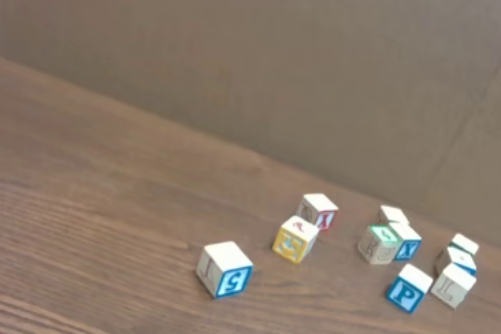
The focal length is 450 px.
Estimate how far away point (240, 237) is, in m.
0.435
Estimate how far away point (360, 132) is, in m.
0.604
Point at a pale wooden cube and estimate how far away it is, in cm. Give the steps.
Position in the image: (225, 268)
Opposite edges: (206, 246), (241, 291)
Size in the image = √((241 - 206)² + (291 - 246)²) = 57 px
Real size ≈ 4.7 cm
Depth = focal length × real size / size in the image = 450 × 4.7 / 57 = 37.1 cm
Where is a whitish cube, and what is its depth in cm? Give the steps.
Position in the image: (407, 292)
Opposite edges: (397, 305), (420, 271)
Size in the image = √((420 - 397)² + (305 - 271)²) = 41 px
Real size ≈ 4.0 cm
Depth = focal length × real size / size in the image = 450 × 4.0 / 41 = 43.9 cm
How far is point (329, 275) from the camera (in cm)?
43.5
